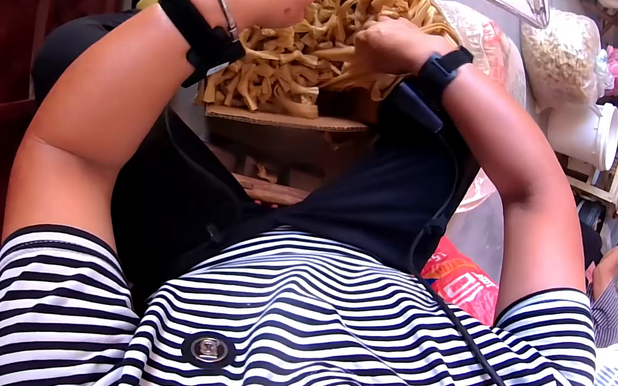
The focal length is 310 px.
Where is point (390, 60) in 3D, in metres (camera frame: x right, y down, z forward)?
(0.105, -0.162, 0.346)

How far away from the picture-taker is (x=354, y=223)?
362 millimetres

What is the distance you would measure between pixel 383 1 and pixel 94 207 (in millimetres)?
477

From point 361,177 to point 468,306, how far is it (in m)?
0.334

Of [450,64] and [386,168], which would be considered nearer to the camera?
[450,64]

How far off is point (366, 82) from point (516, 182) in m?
0.294

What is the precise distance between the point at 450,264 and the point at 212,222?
483 mm

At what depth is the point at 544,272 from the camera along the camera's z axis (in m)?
0.198

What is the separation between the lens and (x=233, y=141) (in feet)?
2.239

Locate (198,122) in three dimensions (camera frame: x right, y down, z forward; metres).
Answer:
(-0.251, -0.157, 0.652)

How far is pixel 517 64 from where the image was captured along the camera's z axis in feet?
1.701

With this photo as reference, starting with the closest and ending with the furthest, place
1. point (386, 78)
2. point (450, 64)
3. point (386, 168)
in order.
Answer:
point (450, 64)
point (386, 168)
point (386, 78)

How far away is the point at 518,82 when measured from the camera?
1.793 ft

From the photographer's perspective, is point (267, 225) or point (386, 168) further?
point (386, 168)

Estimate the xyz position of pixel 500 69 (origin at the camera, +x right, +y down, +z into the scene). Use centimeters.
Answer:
(37.7, -22.4, 47.1)

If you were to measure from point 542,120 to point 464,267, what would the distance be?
109.7 cm

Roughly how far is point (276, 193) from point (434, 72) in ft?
0.944

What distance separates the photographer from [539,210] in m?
0.223

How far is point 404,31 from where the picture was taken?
1.064 ft

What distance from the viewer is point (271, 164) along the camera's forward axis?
719mm

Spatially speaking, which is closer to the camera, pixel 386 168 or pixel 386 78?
pixel 386 168

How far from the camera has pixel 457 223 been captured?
43.64 inches

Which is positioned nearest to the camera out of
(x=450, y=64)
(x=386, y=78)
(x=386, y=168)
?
(x=450, y=64)
